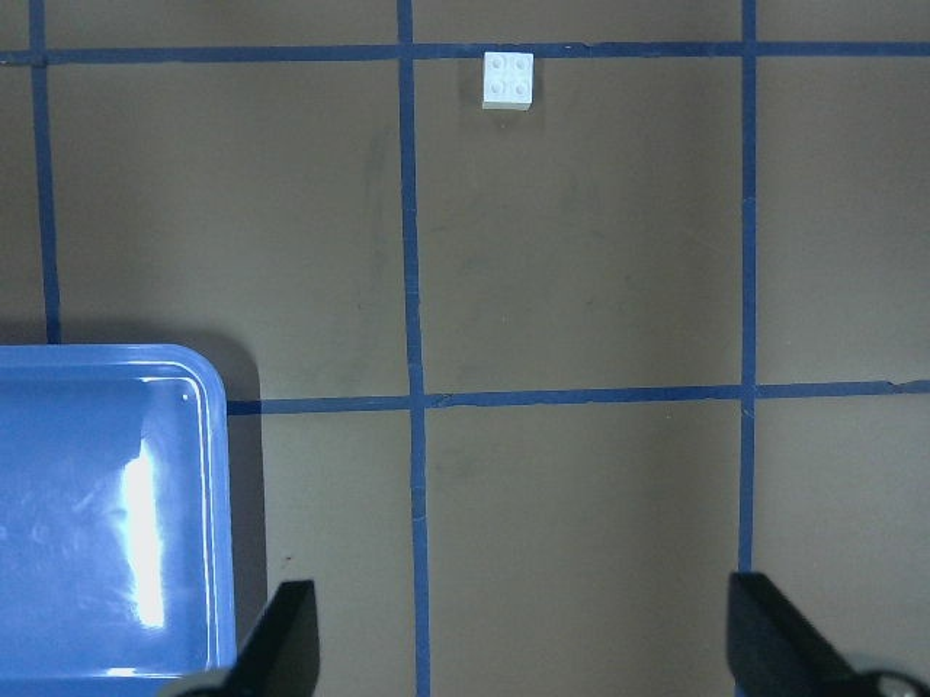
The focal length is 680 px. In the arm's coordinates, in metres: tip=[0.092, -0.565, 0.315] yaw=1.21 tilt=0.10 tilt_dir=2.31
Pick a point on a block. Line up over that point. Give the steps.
Block: at (509, 71)
Where the gripper would land: (465, 422)
Error right in the image ≈ 0.033 m
Error up in the image ≈ 0.233 m
Image right, in the arm's axes = (cos(yaw), sin(yaw)) = (cos(1.21), sin(1.21)) = (0.353, 0.936)
Image up, in the arm's axes = (-sin(yaw), cos(yaw)) = (-0.936, 0.353)
Move = error right * image right + error up * image up = 0.033 * (0.353, 0.936) + 0.233 * (-0.936, 0.353) = (-0.206, 0.113) m
Target = tip + move = (0.092, -0.565) + (-0.206, 0.113) = (-0.114, -0.452) m
Length of the move = sqrt((-0.206)^2 + 0.113^2) = 0.235 m
Lined up to begin with (within 0.02 m)? 0.235 >= 0.02, so no
